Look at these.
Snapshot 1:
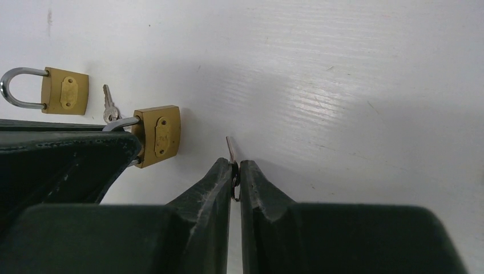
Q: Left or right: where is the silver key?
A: left
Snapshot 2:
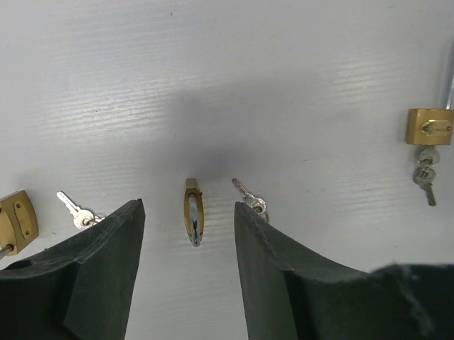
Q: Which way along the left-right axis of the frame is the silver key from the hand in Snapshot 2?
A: right
